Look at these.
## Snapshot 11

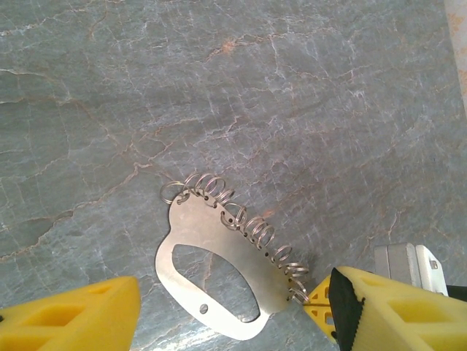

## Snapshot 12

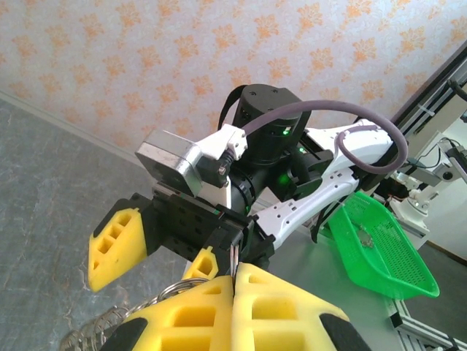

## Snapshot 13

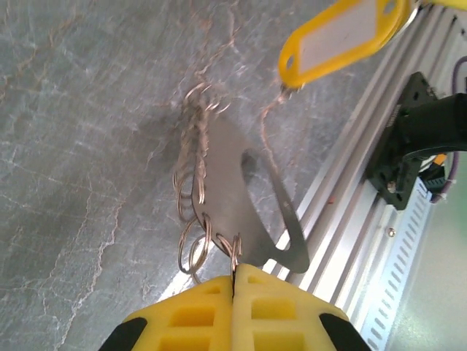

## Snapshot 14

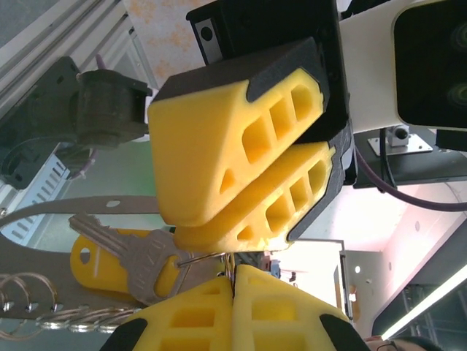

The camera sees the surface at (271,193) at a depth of 9 centimetres.
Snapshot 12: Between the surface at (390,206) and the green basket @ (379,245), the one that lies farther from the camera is the surface at (390,206).
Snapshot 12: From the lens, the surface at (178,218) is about 24 centimetres away.
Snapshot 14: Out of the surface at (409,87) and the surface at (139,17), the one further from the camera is the surface at (139,17).
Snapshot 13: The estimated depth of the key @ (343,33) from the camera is 9 centimetres.
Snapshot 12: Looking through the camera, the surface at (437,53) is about 61 centimetres away.
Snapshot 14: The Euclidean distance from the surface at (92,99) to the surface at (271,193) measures 29 centimetres.
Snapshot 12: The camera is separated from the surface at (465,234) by 326 centimetres.
